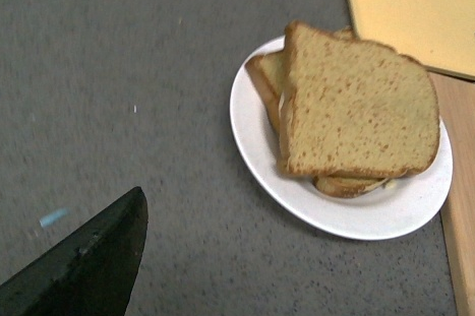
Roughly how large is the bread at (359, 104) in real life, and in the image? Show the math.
True span ≈ 10.8 cm
Edges: (357, 176), (362, 41)
Apparent span = sqrt((362 - 357)^2 + (176 - 41)^2) = 135 px
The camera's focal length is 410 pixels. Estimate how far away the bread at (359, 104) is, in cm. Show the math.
Distance = focal length * true span / apparent span = 410 * 10.8 / 135 = 32.8 cm
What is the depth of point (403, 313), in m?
0.296
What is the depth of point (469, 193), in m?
0.362
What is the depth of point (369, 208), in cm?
31.1
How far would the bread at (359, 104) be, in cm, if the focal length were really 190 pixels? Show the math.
Distance = focal length * true span / apparent span = 190 * 10.8 / 135 = 15.2 cm
